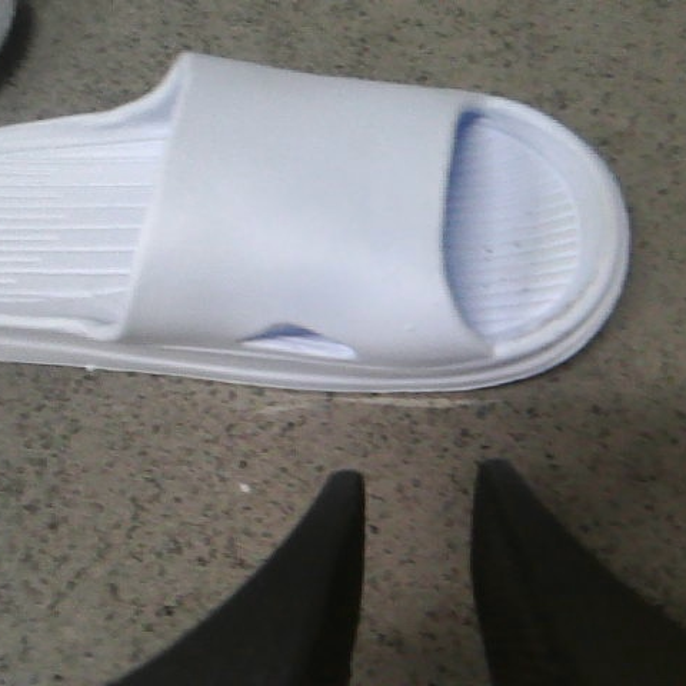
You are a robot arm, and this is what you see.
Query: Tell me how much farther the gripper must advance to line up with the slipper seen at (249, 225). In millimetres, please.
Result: approx. 76 mm
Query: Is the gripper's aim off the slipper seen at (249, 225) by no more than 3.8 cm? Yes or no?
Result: no
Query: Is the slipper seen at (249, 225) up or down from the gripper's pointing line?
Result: up
